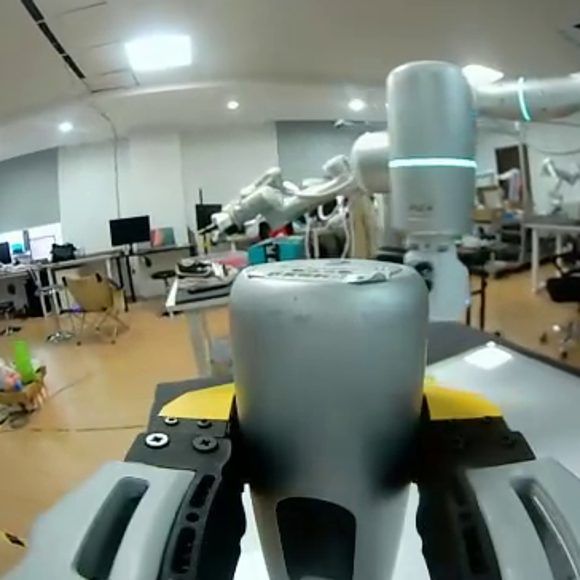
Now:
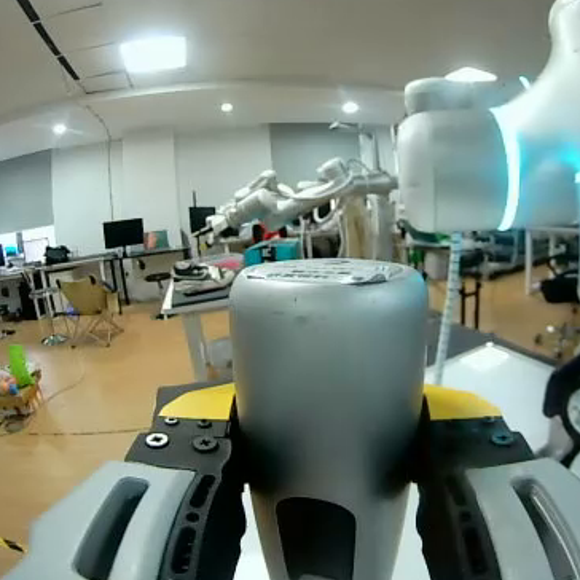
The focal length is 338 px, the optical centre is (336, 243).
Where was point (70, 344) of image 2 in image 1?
[76, 341]
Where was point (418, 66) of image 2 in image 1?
hidden
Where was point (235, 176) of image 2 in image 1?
[241, 173]
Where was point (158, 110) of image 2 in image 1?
[164, 108]
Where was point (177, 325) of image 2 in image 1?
[182, 323]
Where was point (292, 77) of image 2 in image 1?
[298, 74]
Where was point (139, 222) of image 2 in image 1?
[145, 219]
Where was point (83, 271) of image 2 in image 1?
[89, 269]
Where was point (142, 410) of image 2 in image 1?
[146, 407]
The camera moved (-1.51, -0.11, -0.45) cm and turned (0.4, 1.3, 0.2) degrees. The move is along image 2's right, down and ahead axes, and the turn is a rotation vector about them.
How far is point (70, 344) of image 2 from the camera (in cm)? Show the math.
Match in image 1: (76, 341)
Lens distortion: too large to triangulate
Depth: about 255.0 cm
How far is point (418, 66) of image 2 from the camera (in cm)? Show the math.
Match in image 1: hidden, so can't triangulate
Depth: about 345.3 cm
